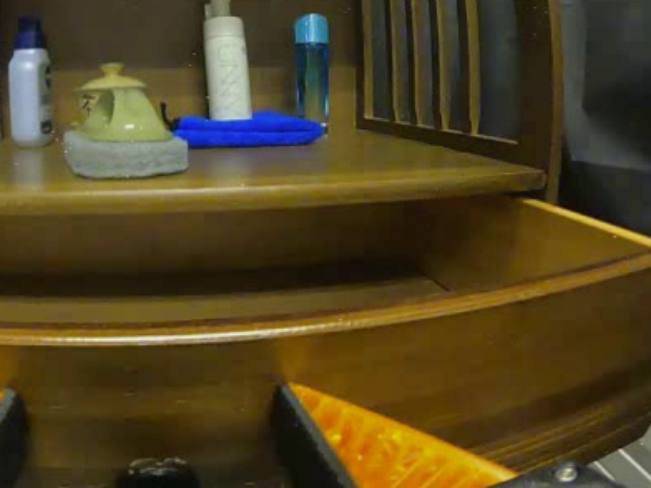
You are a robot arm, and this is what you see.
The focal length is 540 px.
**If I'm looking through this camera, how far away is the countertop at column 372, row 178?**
It's roughly 32.2 centimetres from the lens.

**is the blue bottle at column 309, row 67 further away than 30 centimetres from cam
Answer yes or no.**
Yes

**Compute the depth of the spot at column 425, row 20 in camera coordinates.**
Depth: 47.4 centimetres.

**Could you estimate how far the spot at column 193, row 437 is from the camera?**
Approximately 14.9 centimetres.

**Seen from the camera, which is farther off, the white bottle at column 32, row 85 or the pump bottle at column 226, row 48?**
The pump bottle.

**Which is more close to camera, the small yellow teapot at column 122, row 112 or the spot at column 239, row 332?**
The spot at column 239, row 332 is closer to the camera.

